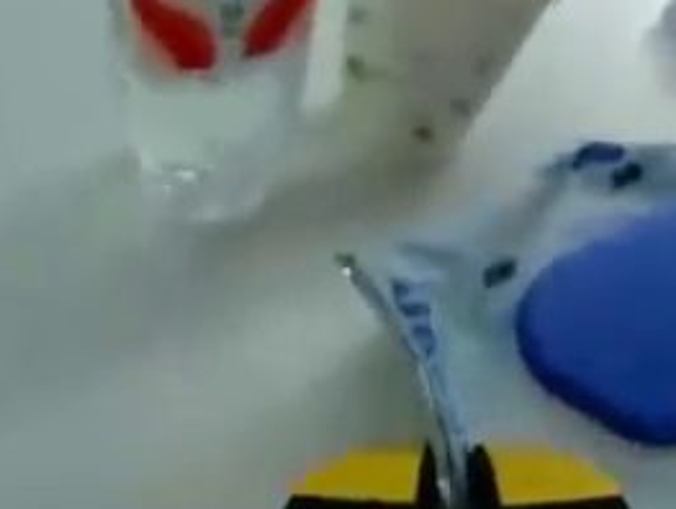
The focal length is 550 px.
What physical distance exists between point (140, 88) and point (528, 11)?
0.111 meters

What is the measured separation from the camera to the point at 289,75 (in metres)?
0.142

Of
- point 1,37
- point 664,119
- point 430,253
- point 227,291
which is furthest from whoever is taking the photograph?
point 664,119

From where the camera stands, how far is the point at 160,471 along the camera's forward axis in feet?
0.425

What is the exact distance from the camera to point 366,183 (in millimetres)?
193

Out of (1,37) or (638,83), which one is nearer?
(1,37)

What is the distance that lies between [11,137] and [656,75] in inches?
13.49

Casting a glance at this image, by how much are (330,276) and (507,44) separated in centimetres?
9.1

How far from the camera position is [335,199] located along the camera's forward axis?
18.7 centimetres

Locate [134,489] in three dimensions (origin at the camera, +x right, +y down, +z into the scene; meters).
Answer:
(-0.055, 0.060, 0.126)

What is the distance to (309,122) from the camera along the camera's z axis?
207mm

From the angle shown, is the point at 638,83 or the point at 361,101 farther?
the point at 638,83

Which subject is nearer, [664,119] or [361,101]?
[361,101]

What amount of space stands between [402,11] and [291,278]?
8.6 cm

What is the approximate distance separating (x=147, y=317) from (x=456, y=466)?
0.095 meters

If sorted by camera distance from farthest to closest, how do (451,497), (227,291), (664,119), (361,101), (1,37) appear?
(664,119), (1,37), (361,101), (227,291), (451,497)

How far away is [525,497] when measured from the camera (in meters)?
0.087

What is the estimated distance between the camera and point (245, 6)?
111 millimetres

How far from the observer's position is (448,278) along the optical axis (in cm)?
14.1

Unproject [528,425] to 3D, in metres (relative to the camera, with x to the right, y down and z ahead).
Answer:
(0.045, 0.043, 0.125)

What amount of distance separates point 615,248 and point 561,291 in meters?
0.028

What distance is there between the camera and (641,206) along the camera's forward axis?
0.171 m

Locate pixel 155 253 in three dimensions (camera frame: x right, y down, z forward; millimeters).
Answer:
(-58, 0, 166)
